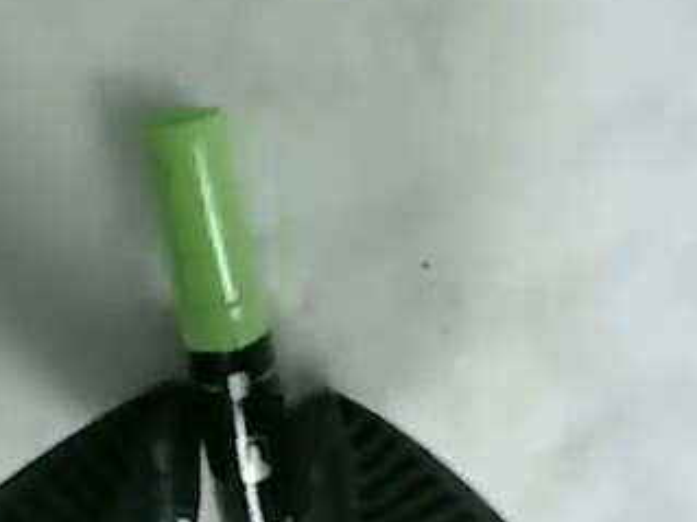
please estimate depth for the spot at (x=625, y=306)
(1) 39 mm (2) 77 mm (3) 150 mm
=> (3)
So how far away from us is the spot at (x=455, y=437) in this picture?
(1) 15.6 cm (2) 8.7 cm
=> (1)
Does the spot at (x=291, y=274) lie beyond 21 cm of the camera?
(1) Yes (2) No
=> (2)
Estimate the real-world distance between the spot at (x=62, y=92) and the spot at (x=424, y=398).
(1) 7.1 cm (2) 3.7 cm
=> (1)
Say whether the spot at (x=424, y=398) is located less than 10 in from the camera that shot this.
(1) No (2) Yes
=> (2)
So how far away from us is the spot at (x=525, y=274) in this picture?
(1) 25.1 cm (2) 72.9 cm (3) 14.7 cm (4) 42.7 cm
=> (3)
